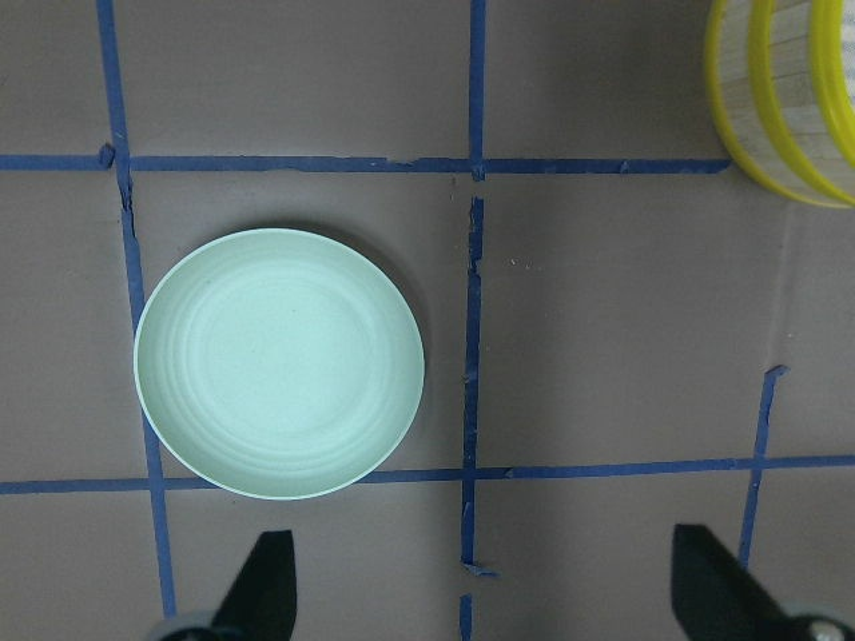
> Left or right: where is the plate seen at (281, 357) relative to the jaws? Tell me briefly.
I'm going with left.
> How far forward along the approach axis does the plate sit relative to the gripper's fingertips in m? Roughly is fine. Tell me briefly.
Something like 0.30 m.
